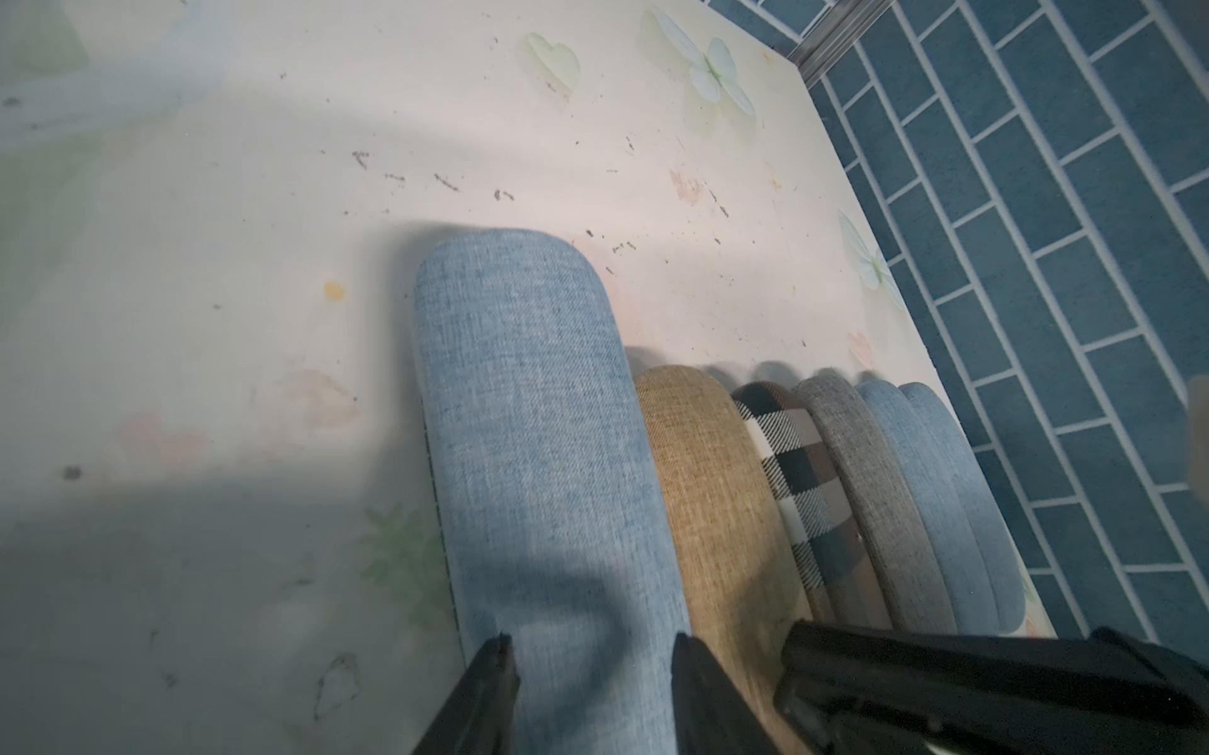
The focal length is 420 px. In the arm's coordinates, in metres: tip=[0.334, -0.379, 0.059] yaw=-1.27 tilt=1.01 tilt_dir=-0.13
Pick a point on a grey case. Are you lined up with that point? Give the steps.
Grey case: at (851, 458)
Where the gripper would land, going straight down: (581, 642)
Error right in the image ≈ 0.150 m
Error up in the image ≈ 0.065 m
Image right, in the arm's axes = (cos(yaw), sin(yaw)) = (cos(-1.27), sin(-1.27)) = (0.296, -0.955)
Image up, in the arm's axes = (-sin(yaw), cos(yaw)) = (0.955, 0.296)
Move = error right × image right + error up × image up = 0.150 × (0.296, -0.955) + 0.065 × (0.955, 0.296) = (0.106, -0.124) m
Target = tip + move = (0.334, -0.379) + (0.106, -0.124) = (0.440, -0.503) m
Length of the move = √(0.106² + (-0.124)²) = 0.163 m
Lined up (within 0.02 m)? 0.163 ≥ 0.02, so no
